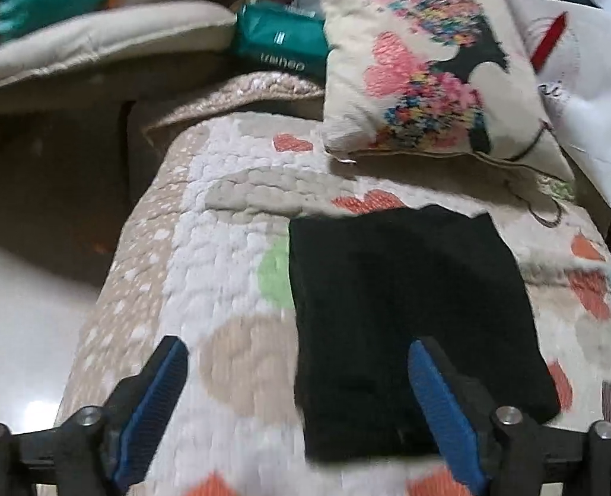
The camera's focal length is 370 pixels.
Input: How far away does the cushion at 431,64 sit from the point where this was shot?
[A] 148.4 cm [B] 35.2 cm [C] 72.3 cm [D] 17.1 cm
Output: B
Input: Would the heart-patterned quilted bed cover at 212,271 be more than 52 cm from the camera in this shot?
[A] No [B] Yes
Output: A
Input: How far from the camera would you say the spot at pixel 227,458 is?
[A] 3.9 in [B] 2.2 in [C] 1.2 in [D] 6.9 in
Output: D
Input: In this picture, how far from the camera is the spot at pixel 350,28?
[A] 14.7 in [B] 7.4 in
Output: A
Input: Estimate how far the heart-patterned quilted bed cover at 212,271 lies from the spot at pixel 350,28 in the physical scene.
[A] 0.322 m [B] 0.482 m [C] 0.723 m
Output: A
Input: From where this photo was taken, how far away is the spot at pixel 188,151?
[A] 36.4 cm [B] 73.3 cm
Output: A
